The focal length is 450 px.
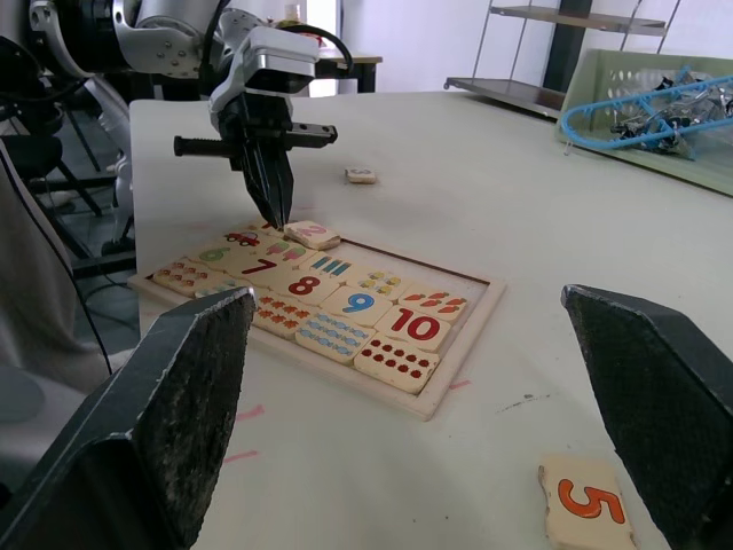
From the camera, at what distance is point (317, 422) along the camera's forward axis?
0.630 feet

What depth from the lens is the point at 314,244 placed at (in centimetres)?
31.5

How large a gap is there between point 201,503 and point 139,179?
424 millimetres

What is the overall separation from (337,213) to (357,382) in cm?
19.5

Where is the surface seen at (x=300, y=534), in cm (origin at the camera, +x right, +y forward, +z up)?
(-2.2, 15.0, -8.8)

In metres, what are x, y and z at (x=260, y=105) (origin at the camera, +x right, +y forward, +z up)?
(-0.077, 0.326, 0.123)

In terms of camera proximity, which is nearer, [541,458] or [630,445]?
[630,445]

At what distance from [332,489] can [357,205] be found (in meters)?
0.266

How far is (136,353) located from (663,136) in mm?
606

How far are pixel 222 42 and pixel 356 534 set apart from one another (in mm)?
353

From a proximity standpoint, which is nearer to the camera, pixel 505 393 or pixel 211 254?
pixel 505 393

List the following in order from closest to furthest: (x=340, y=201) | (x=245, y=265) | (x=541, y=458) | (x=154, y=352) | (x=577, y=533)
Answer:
(x=154, y=352) → (x=577, y=533) → (x=541, y=458) → (x=245, y=265) → (x=340, y=201)

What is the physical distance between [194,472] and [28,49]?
418 millimetres

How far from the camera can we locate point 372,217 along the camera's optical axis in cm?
37.1

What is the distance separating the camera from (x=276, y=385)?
0.209 metres

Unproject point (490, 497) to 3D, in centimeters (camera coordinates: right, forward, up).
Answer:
(4.6, 16.3, -8.2)

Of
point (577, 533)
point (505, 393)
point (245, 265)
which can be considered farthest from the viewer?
point (245, 265)

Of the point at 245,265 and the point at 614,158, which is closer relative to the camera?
the point at 245,265

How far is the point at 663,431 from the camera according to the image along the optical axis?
0.228 feet

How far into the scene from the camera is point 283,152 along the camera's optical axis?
345 millimetres

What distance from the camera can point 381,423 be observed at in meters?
0.193

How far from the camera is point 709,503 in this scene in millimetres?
61

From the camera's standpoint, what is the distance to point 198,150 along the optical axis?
33.4 cm
